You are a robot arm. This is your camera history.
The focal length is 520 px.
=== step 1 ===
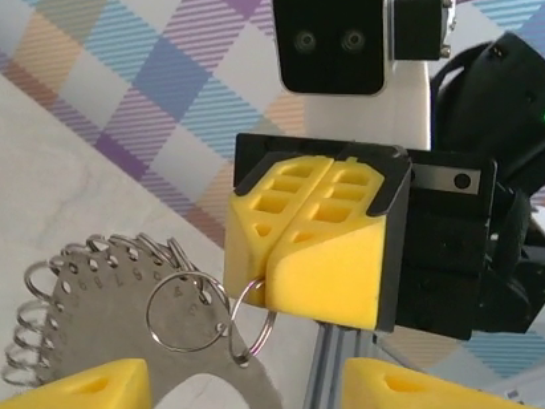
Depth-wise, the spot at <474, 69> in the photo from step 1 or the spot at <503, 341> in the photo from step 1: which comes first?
spot at <474, 69> in the photo from step 1

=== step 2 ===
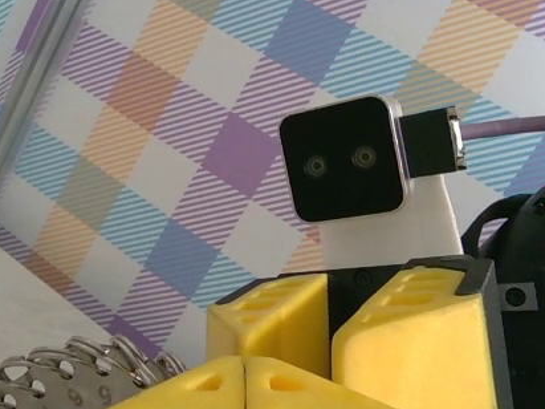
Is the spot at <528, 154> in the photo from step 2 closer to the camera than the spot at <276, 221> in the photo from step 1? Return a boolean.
false

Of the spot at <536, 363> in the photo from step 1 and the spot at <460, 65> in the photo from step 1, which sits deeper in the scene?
spot at <536, 363> in the photo from step 1

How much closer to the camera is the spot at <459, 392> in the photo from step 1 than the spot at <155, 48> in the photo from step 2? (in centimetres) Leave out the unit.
65.3

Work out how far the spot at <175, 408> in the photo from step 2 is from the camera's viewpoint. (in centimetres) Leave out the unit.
7.2

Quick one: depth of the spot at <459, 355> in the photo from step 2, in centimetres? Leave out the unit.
10.6

